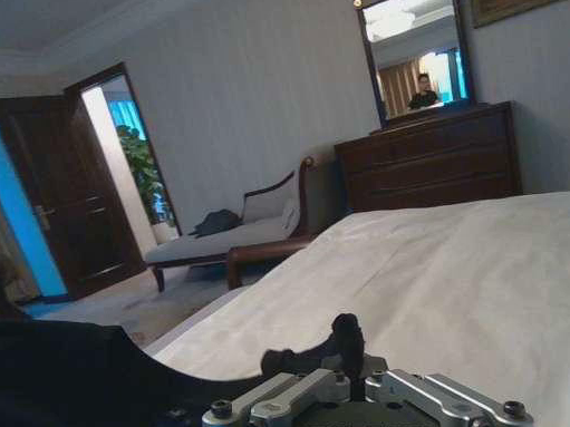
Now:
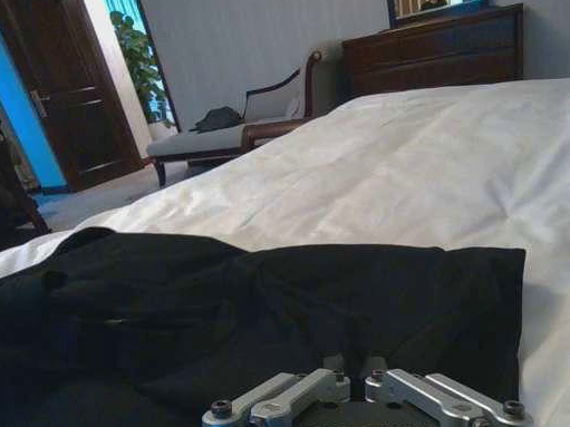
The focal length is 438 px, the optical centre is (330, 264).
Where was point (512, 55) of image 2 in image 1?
[505, 150]
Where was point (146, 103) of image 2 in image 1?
[150, 205]
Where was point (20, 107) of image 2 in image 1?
[24, 221]
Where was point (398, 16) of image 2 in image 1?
[388, 116]
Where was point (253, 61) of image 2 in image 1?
[250, 165]
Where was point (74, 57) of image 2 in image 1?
[79, 170]
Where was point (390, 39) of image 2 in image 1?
[382, 141]
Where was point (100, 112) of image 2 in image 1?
[103, 219]
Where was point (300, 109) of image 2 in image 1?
[296, 212]
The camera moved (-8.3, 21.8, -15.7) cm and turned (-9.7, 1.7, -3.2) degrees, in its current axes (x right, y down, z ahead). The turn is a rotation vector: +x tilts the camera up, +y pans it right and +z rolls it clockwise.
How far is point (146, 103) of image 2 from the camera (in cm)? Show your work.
In image 1: (150, 205)
Lens distortion: small
Without the rotation = (150, 205) rotated by (9.7, -1.7, 3.2) degrees = (133, 115)
Disparity in x = 133 − 146 = -13 px
Pixels from centre = 133 − 330 = -197 px
Depth = (focal length × move right − pixels from centre × move ahead) ÷ disparity = (438 × (-8.3) − (-197) × (-15.7)) ÷ (-13) = (-3635.4 − 3092.9) ÷ (-13) = -6728.3 ÷ (-13) = 517.6 cm
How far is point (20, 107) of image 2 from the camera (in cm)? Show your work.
In image 1: (24, 221)
Lens distortion: small
Without the rotation = (24, 221) rotated by (9.7, -1.7, 3.2) degrees = (-2, 124)
Disparity in x = -2 − 20 = -22 px
Pixels from centre = -2 − 330 = -332 px
Depth = (focal length × move right − pixels from centre × move ahead) ÷ disparity = (438 × (-8.3) − (-332) × (-15.7)) ÷ (-22) = (-3635.4 − 5212.4) ÷ (-22) = -8847.8 ÷ (-22) = 402.2 cm
